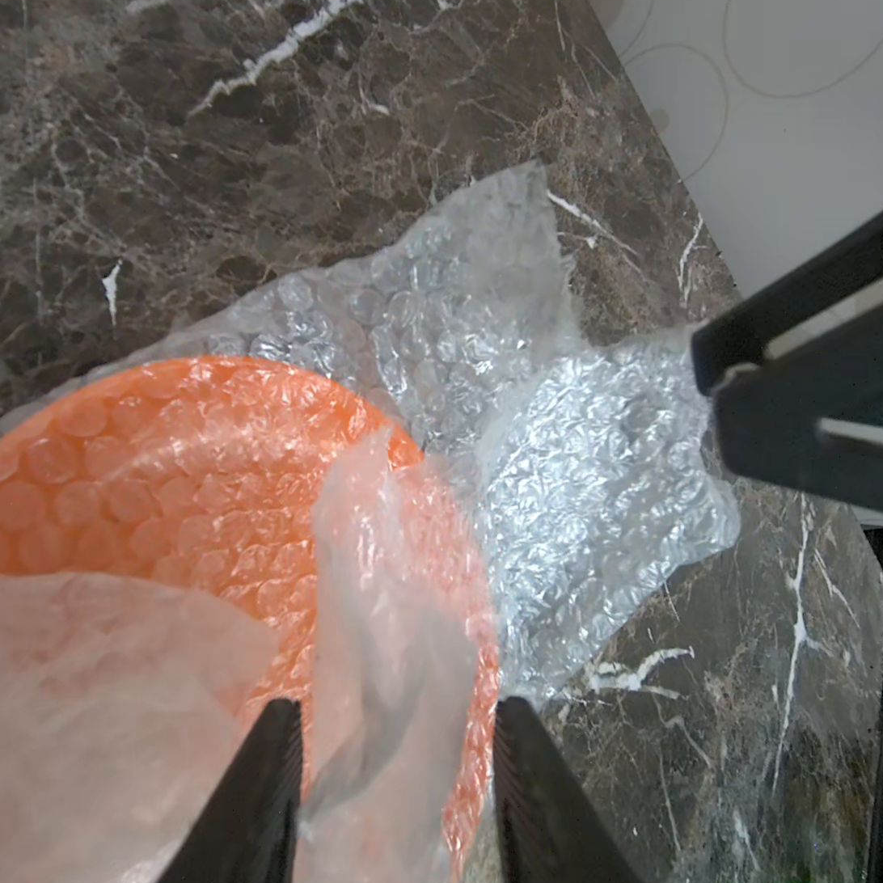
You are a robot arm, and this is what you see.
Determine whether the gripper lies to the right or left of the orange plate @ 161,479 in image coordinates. Right
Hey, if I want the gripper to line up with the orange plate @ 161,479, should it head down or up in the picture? Up
